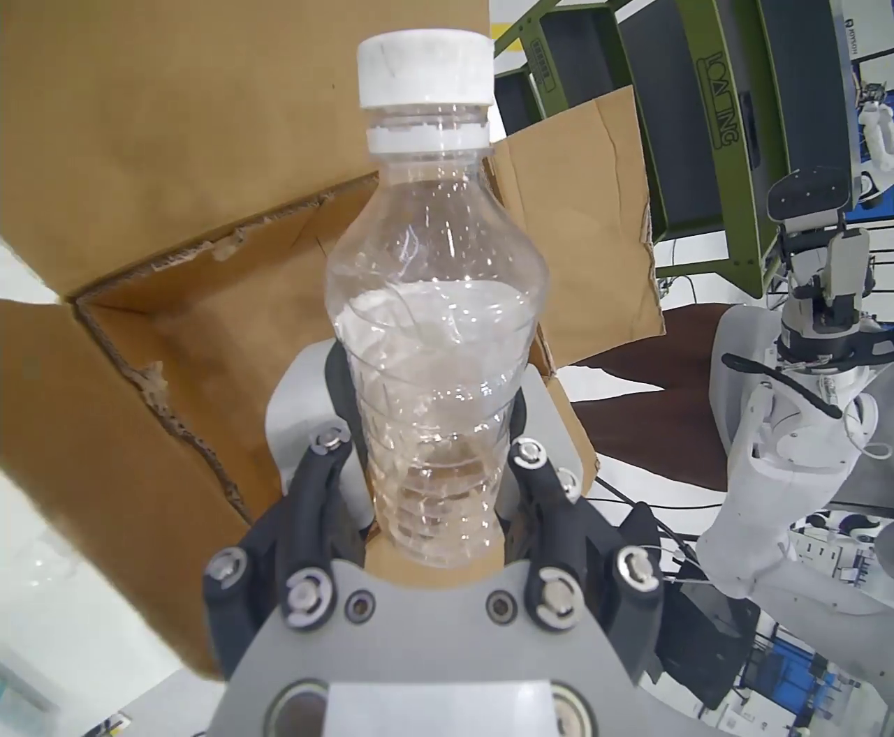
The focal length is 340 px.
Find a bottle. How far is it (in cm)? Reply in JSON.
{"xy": [436, 290], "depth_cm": 8.3}
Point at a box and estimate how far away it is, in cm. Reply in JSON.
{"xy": [187, 167], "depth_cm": 15.7}
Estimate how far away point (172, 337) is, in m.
0.300
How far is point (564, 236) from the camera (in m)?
0.307
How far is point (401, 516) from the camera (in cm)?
13.8
